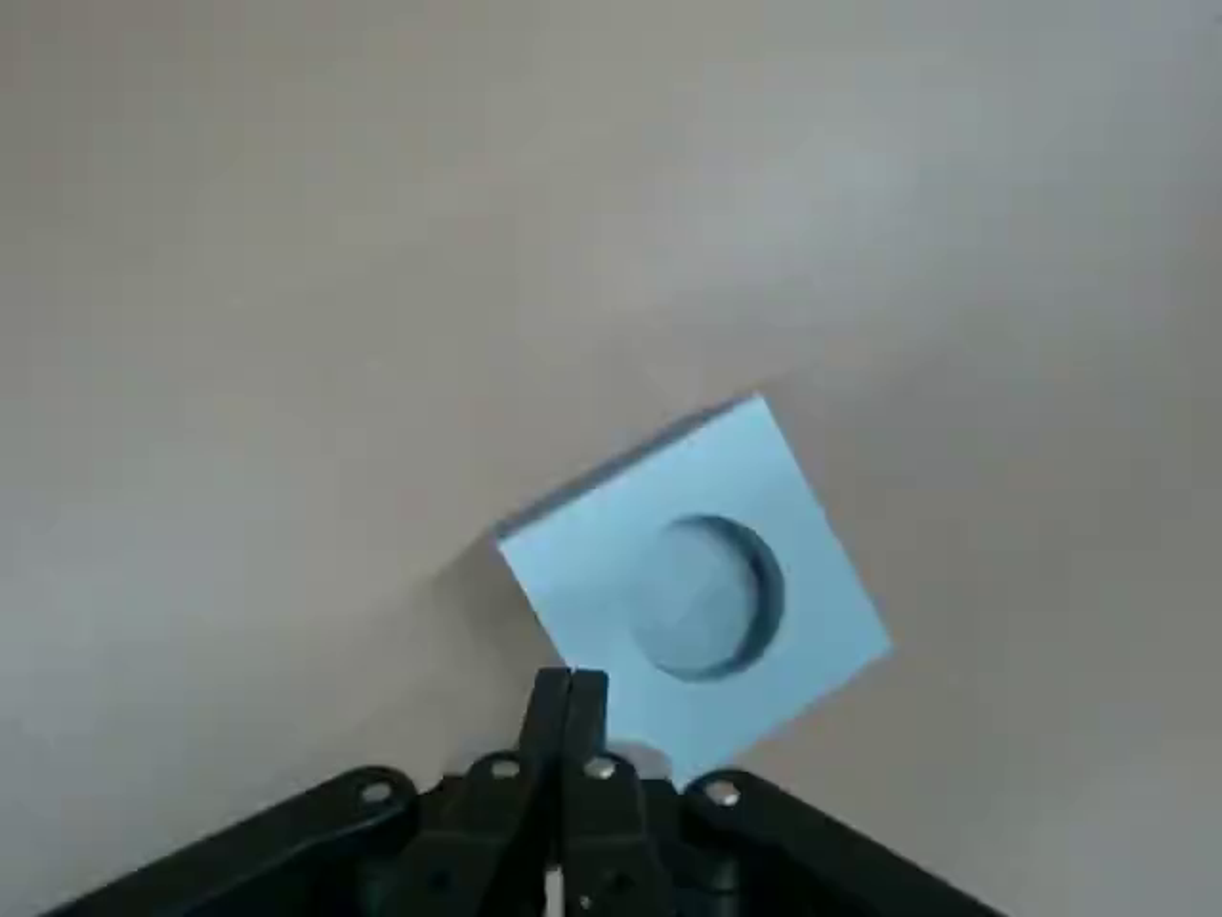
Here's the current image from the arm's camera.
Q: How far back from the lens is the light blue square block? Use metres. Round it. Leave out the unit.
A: 0.22
